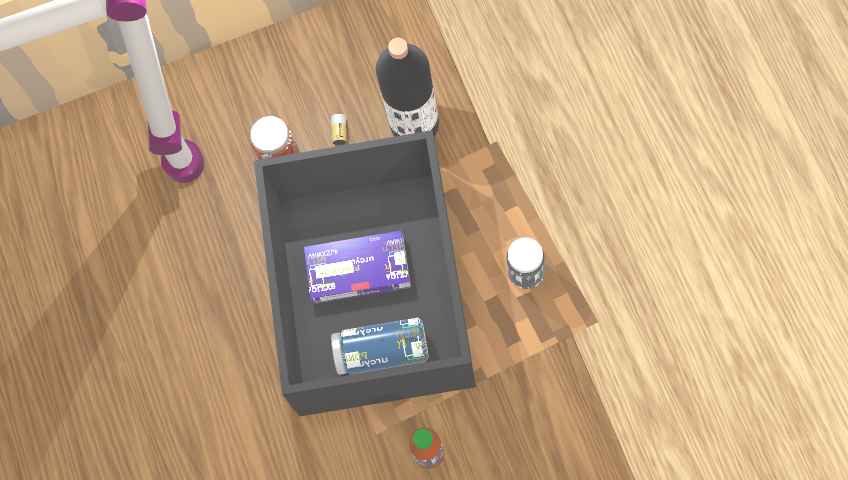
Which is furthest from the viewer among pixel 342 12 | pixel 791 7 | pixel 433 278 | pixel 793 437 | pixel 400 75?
pixel 791 7

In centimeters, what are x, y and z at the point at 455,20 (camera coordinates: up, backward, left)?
(55.0, -366.9, -7.9)

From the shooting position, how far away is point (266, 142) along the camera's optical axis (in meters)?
2.465

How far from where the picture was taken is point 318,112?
2.630 m

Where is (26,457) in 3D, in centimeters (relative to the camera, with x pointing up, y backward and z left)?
(-36.7, -247.0, 67.0)

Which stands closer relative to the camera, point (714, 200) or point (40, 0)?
point (40, 0)

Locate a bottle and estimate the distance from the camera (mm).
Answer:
(426,447), 2294 mm

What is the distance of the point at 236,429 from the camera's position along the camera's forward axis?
8.058 ft

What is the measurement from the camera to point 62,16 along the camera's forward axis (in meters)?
2.029

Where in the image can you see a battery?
(338, 129)

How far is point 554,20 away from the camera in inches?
143.57

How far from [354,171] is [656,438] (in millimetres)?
1166

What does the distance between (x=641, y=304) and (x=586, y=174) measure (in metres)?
0.346

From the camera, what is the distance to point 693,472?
3264mm

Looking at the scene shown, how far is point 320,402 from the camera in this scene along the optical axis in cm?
238.3

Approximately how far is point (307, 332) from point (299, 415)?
0.475 feet

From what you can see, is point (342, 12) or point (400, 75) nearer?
point (400, 75)

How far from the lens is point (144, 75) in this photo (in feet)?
7.297

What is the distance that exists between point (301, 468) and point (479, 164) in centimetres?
61.1
